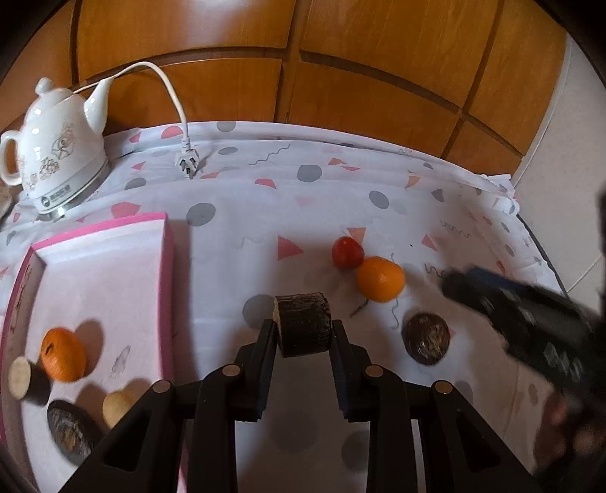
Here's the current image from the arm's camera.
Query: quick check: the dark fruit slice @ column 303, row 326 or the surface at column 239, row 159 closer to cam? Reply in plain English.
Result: Comparing the dark fruit slice @ column 303, row 326 and the surface at column 239, row 159, the smaller distance from the camera belongs to the dark fruit slice @ column 303, row 326.
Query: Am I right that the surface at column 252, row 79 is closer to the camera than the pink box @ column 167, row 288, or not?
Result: Nope
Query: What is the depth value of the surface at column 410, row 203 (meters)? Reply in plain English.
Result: The camera sees the surface at column 410, row 203 at a depth of 0.304 m.
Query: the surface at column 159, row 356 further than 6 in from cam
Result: Nope
